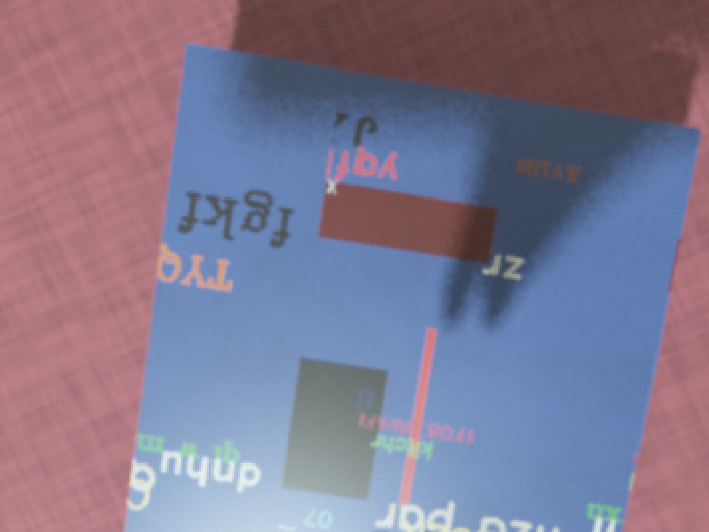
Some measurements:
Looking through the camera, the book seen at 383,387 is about 181 mm away.
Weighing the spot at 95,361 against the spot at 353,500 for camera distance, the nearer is the spot at 353,500.
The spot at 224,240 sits 181 mm from the camera.
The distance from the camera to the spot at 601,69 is 197 mm.
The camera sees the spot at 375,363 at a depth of 180 mm.
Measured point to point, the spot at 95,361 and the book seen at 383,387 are 88 mm apart.
